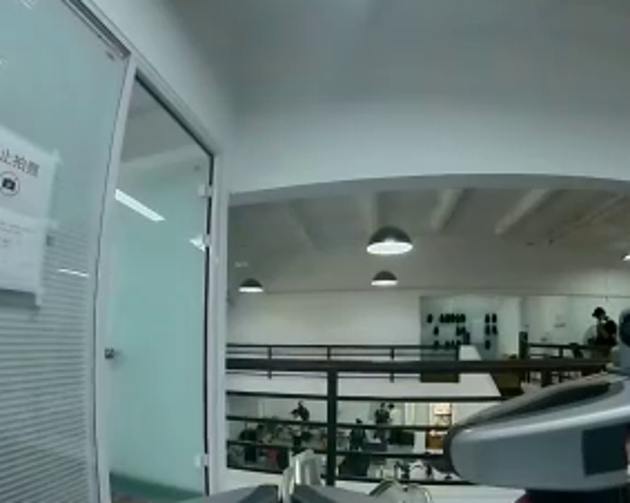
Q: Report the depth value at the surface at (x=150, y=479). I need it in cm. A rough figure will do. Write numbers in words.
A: one hundred seventy-four centimetres
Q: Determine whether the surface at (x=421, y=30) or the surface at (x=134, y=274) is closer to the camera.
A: the surface at (x=134, y=274)
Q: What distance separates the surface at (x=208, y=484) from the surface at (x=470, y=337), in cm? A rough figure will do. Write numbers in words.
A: three hundred sixty-eight centimetres
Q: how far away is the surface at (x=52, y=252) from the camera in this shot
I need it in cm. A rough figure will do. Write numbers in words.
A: eighty-nine centimetres
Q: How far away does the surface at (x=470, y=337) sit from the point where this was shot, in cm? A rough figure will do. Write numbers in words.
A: four hundred fourteen centimetres
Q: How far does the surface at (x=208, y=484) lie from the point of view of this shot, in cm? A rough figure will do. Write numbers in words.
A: one hundred sixty-nine centimetres
